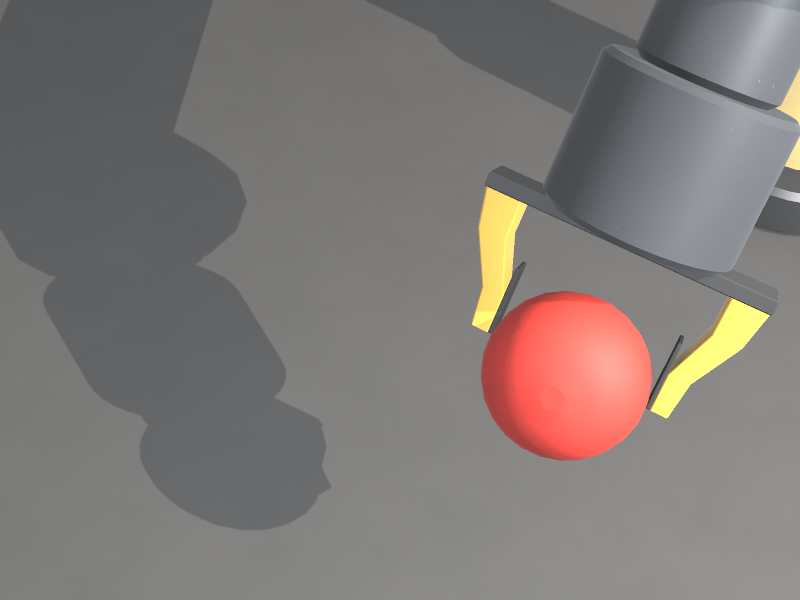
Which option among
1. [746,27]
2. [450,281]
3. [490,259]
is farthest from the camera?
[450,281]

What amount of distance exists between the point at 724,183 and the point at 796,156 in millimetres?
388

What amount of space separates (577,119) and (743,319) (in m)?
0.095

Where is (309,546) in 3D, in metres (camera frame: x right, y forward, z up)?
(-0.045, 0.575, -0.122)

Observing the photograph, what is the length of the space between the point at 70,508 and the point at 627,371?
296mm

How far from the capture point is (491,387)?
44.3cm

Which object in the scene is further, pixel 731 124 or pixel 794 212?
pixel 794 212

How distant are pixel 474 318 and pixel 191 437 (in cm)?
21.5

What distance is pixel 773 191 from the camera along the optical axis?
74.4 cm

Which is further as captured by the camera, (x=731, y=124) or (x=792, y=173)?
(x=792, y=173)

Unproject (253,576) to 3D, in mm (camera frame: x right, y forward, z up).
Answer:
(-71, 561, -133)

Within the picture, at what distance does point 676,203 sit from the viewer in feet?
1.302

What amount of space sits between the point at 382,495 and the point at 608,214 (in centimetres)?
24.8

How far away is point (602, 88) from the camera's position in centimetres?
40.9

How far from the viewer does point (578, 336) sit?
428mm

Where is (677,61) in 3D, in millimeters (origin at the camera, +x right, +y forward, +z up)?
(95, 397, 81)

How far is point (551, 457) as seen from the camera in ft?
1.471

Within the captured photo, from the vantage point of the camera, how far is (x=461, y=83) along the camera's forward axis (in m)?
0.836

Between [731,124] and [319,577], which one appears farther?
[319,577]

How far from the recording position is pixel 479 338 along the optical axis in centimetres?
67.8

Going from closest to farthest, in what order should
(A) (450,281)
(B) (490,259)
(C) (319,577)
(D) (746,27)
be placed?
(D) (746,27)
(B) (490,259)
(C) (319,577)
(A) (450,281)

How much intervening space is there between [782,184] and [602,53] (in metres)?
0.372

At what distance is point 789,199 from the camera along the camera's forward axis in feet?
2.438
